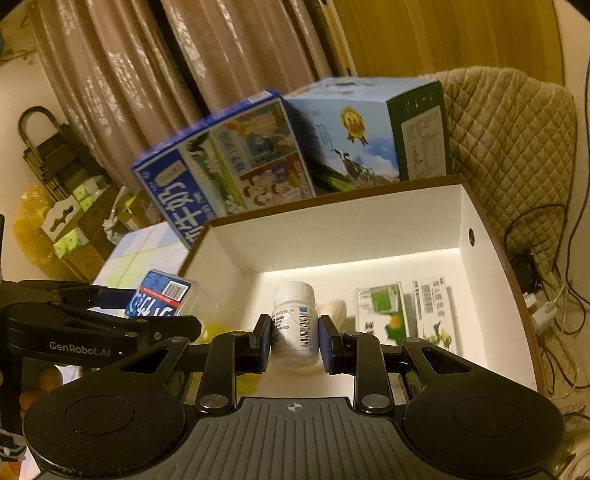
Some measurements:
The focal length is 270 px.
What's the z-distance of the small white pill bottle located at (295, 325) from the camera? I need it in centimeters.

13.0 centimeters

How much distance separates the camera from the spot at (437, 229)? I need it in centimeters.

32.1 centimeters

Check if the spot at (106, 194) is closer to camera than the spot at (257, 290). (yes/no)

no

Can you tell if the spot at (224, 393) is more than 11 centimeters away from the camera? (yes/no)

no

does the spot at (365, 103) sit closer to the lens than the spot at (299, 37) does
(yes/no)

yes

